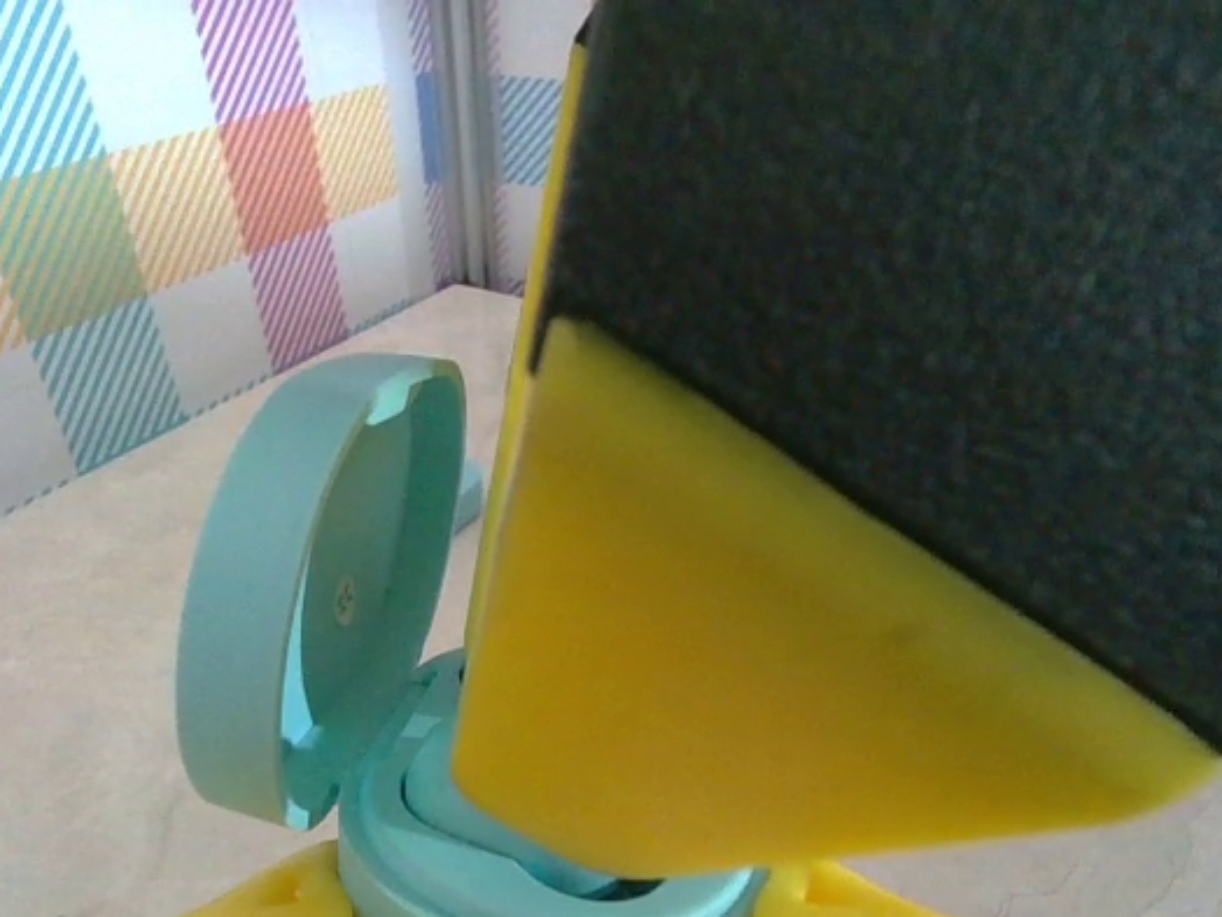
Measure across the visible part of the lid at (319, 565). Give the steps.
Physical span ≈ 4.0 cm
Edges: (257, 814), (372, 355)
Apparent span = √((372 − 257)² + (814 − 355)²) = 473 px
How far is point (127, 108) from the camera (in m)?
0.552
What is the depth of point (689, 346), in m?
0.033
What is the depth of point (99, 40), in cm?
52.7
